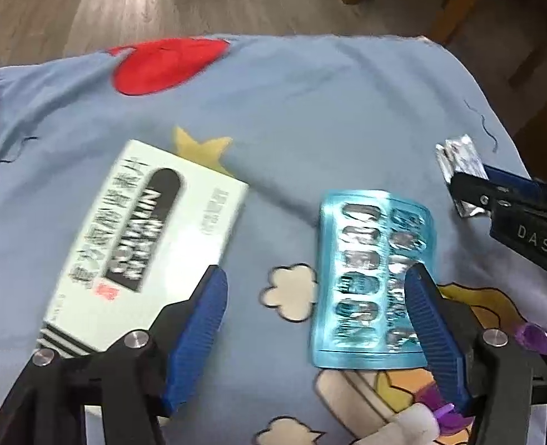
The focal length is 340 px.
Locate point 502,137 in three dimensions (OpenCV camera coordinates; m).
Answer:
(0.192, -0.069, 0.236)

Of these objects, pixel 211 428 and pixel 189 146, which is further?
pixel 189 146

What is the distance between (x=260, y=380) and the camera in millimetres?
155

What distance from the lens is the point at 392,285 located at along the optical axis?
168mm

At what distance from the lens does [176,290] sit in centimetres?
14.8

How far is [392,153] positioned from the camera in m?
0.216

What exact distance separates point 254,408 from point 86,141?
17.5 centimetres

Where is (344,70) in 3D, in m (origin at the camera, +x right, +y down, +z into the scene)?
(0.053, -0.117, 0.241)

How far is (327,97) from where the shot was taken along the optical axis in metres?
0.228

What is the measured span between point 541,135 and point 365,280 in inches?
16.54

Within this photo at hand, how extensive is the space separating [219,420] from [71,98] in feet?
0.684

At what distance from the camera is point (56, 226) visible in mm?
164

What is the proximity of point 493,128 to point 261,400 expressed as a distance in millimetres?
267

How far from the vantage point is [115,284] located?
0.473 ft

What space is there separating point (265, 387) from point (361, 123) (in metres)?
0.176

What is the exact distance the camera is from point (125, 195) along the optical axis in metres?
0.161

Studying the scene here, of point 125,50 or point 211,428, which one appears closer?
point 211,428

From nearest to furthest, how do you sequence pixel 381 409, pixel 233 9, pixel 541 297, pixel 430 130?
pixel 381 409, pixel 541 297, pixel 430 130, pixel 233 9

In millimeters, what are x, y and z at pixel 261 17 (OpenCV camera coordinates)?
(-36, -426, 628)

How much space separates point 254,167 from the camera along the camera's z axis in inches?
7.66

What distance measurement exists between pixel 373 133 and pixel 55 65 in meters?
0.235

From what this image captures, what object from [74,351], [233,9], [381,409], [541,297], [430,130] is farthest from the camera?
[233,9]

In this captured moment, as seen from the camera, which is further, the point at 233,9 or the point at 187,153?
the point at 233,9
